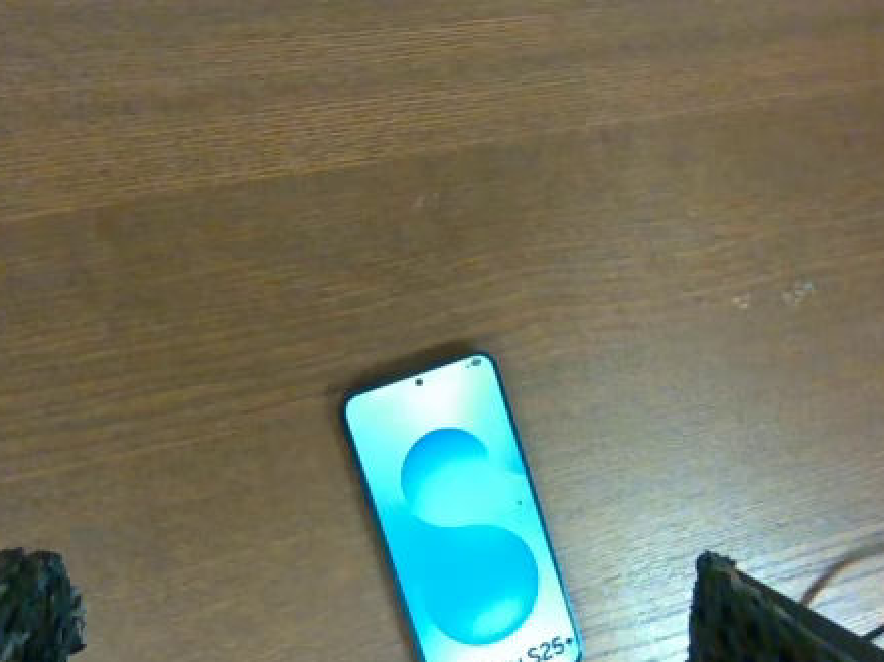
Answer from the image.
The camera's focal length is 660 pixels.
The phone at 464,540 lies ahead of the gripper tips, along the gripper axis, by 161 millimeters.
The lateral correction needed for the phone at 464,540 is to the right.
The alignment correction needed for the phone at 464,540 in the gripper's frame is 32 millimeters right and 131 millimeters down.
